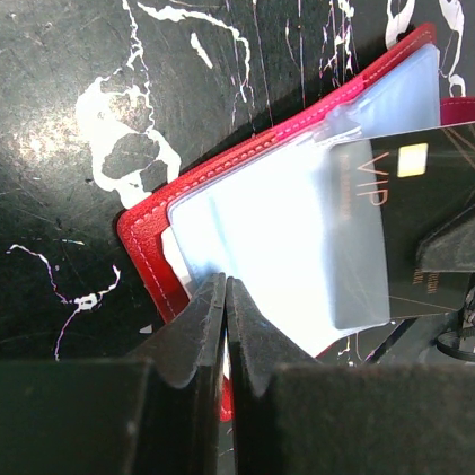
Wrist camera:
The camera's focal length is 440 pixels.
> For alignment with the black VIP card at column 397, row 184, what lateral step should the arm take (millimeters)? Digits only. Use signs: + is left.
-59
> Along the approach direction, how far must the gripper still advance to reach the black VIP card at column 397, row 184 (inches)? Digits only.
1
